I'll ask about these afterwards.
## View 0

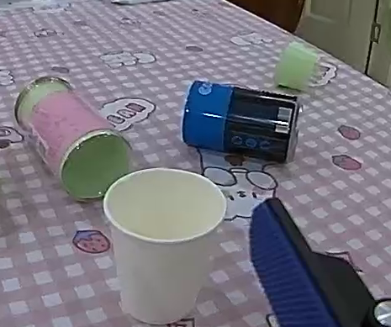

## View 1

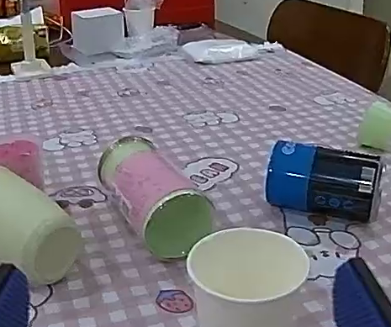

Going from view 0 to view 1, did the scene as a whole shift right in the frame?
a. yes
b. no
a

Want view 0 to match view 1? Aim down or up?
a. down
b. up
b

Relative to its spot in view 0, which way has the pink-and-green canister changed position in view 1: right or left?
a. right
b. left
a

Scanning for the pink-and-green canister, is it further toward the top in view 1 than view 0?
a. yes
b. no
b

